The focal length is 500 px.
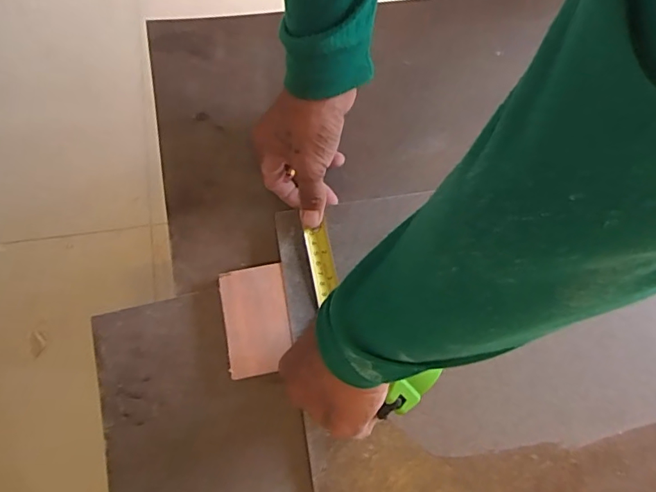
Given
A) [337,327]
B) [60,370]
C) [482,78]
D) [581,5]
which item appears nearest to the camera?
[581,5]

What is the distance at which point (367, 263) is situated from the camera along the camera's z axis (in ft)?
0.92

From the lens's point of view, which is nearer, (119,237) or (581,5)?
(581,5)

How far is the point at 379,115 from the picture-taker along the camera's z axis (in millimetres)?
524

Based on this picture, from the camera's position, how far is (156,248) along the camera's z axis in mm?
816

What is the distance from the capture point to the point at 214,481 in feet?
1.42

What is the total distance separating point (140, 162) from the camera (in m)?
0.85

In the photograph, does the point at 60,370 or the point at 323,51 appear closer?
the point at 323,51

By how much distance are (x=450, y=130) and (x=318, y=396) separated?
31.0cm

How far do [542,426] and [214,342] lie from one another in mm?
311

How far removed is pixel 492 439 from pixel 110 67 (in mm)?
852

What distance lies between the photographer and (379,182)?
511 millimetres

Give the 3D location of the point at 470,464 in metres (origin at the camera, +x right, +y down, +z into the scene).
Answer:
(0.125, 0.193, 0.437)

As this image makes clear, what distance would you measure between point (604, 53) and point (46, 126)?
973 mm

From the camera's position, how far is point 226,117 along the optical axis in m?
0.52

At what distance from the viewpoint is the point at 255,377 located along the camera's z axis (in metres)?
0.45

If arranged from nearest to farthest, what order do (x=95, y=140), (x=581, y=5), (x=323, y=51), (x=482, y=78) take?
(x=581, y=5) → (x=323, y=51) → (x=482, y=78) → (x=95, y=140)

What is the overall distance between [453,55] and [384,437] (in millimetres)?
394

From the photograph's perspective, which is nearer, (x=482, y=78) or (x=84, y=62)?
(x=482, y=78)

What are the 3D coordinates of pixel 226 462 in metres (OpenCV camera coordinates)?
(-0.089, 0.191, 0.438)

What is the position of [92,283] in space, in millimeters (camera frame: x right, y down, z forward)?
(-377, 60, 795)

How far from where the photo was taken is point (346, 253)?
479 mm

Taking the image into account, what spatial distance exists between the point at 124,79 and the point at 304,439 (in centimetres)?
72.4
